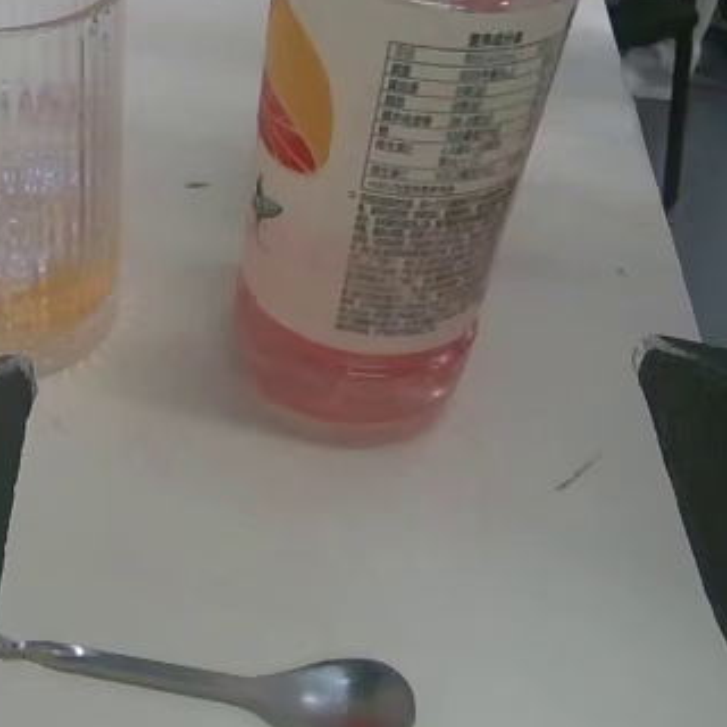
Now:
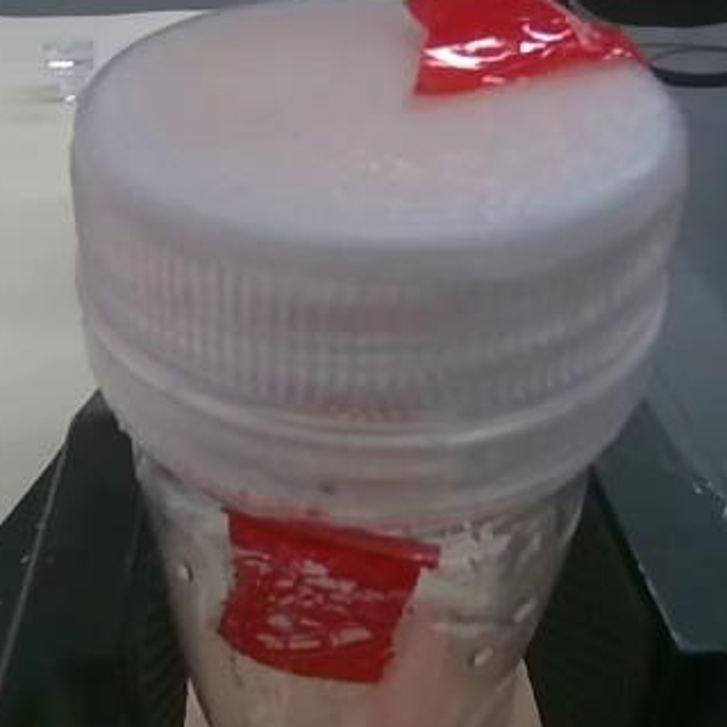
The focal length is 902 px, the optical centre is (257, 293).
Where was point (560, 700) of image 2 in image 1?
on the gripper
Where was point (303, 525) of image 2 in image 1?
out of view
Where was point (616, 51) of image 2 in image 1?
moved
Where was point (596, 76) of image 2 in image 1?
out of view
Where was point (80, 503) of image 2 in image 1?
on the gripper
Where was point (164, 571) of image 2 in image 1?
out of view
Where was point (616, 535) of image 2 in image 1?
on the gripper
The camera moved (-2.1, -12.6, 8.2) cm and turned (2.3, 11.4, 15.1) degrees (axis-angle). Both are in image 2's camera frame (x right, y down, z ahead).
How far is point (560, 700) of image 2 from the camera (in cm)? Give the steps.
In image 1: it moves with the camera, so can't triangulate
Estimated depth ≈ 6.7 cm
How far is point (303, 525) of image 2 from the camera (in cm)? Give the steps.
In image 1: out of view, so can't triangulate
Estimated depth ≈ 5.6 cm
